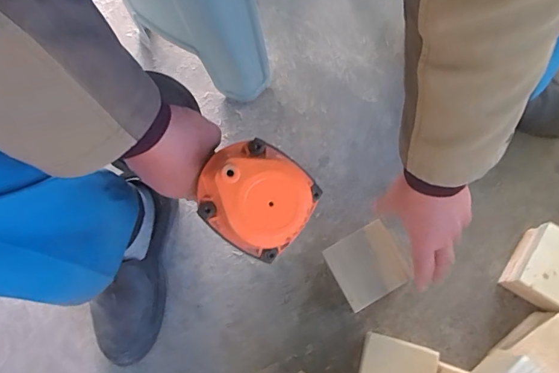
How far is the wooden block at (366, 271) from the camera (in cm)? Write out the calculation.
Endpoints: (337, 283), (400, 247)
Real span ≈ 10.3 cm
Span in the image = √((400 − 337)² + (283 − 247)²) = 73 px
Focal length ≈ 420 px
Distance from the camera = focal length × real span ÷ span in the image = 420 × 10.3 ÷ 73 = 59.3 cm
